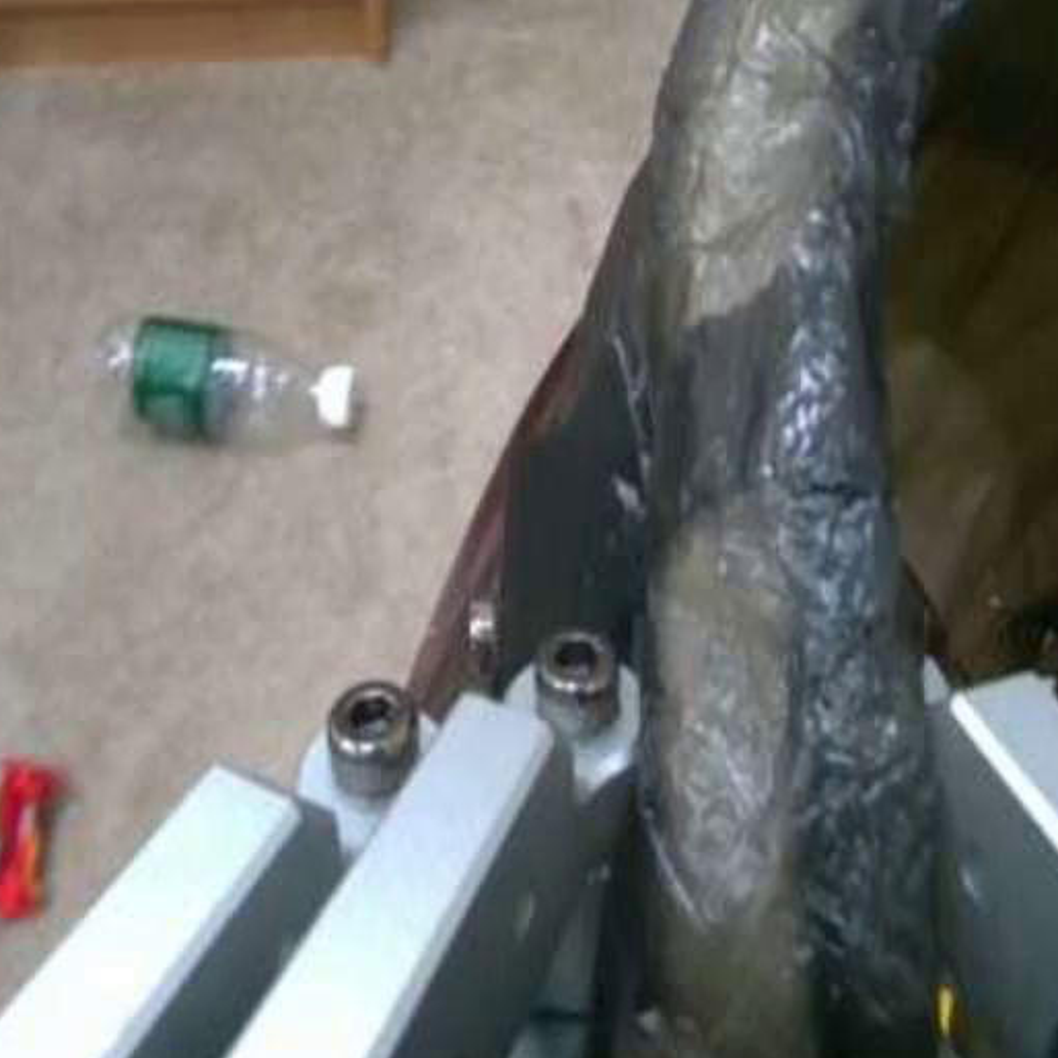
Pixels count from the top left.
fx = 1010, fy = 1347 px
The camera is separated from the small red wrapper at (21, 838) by 20.9 in.
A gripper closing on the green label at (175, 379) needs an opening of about 2.1 in.
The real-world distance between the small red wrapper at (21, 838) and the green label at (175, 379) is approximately 9.1 in.
